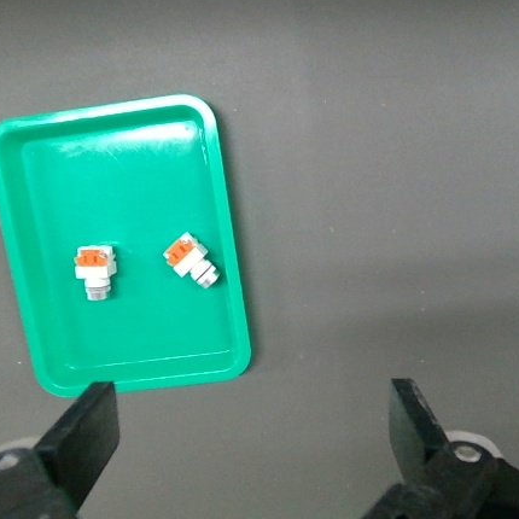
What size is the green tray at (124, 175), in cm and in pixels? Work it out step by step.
Real size: about 33.1 cm
Opposite edges: (96, 108), (140, 389)
Apparent size = sqrt((140 - 96)^2 + (389 - 108)^2) = 284 px
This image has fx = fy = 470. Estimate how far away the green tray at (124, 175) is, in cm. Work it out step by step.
Depth = focal length * real size / apparent size = 470 * 33.1 / 284 = 54.8 cm
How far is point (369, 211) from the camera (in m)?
0.546
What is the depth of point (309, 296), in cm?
56.4
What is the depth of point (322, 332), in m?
0.570
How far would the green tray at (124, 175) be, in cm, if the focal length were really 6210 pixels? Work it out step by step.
Depth = focal length * real size / apparent size = 6210 * 33.1 / 284 = 723.8 cm
